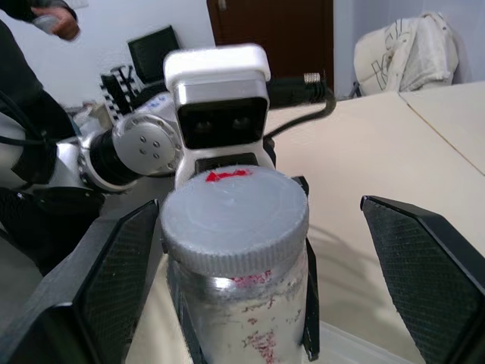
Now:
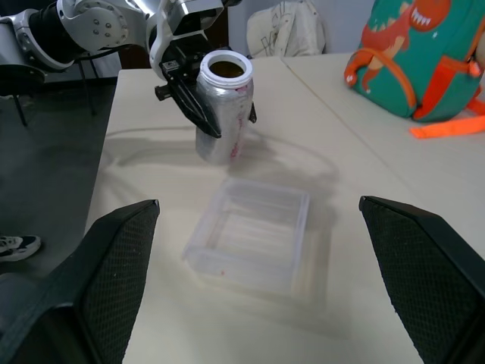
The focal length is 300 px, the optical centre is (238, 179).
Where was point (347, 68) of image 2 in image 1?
out of view
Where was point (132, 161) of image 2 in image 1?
hidden
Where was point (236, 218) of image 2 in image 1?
out of view
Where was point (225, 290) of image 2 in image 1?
out of view
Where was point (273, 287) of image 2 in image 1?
out of view
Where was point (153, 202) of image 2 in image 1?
on the gripper
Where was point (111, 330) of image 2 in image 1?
on the gripper
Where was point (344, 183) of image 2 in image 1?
out of view
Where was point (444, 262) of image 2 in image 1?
on the gripper
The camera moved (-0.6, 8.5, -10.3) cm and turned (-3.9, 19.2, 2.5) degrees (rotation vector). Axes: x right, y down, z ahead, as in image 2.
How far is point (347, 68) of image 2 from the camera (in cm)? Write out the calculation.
In image 1: out of view, so can't triangulate
Estimated depth ~ 62.9 cm
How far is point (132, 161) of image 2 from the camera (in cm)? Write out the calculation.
In image 1: hidden, so can't triangulate
Estimated depth ~ 44.2 cm
